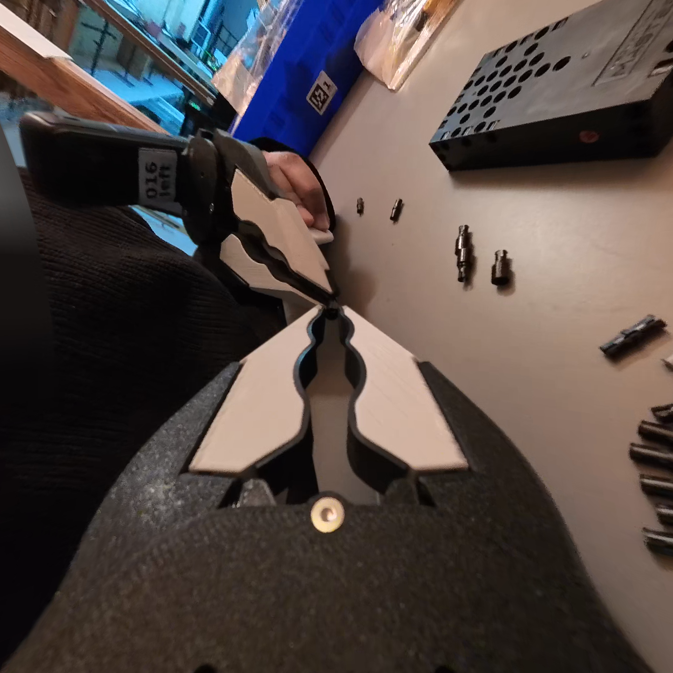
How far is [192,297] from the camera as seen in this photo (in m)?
0.252

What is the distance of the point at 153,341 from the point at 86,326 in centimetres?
4.0

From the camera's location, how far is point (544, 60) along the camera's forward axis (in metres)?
0.129

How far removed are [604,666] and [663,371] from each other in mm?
84

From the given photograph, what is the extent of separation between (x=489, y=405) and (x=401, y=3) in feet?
1.369

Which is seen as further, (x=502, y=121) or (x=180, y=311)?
(x=180, y=311)

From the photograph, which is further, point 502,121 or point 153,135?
point 153,135

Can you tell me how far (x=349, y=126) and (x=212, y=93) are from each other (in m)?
5.752

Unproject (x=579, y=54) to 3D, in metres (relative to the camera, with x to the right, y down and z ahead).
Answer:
(0.100, -0.116, 0.116)

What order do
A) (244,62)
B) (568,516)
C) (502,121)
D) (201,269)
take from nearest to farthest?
(568,516) → (502,121) → (201,269) → (244,62)

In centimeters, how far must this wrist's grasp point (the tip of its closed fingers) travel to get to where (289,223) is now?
5.8

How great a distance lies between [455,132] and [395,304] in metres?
0.102

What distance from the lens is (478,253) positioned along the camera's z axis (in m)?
0.147

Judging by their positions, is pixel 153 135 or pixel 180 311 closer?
pixel 153 135

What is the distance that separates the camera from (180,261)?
25.6cm

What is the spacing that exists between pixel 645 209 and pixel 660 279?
0.097 ft

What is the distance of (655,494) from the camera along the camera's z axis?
7.5cm

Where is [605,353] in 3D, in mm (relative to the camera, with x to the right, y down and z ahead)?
(90, 6, 94)

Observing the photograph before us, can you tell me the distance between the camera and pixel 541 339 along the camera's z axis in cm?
11.0

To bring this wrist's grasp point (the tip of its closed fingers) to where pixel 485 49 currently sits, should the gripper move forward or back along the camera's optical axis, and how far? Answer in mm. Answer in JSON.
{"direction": "forward", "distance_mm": 55}

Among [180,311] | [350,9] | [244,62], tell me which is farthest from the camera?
[244,62]

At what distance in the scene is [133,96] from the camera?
4.582m

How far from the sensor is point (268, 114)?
0.396 metres

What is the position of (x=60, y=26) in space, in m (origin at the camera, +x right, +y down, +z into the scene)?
(-3.752, -4.224, 3.843)

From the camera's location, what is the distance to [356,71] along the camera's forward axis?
1.326 feet

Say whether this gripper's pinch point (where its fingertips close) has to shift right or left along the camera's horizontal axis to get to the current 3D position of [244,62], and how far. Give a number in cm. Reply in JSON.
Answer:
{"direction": "left", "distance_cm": 16.5}

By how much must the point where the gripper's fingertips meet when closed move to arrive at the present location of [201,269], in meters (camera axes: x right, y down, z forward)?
(-0.129, -0.050, 0.116)
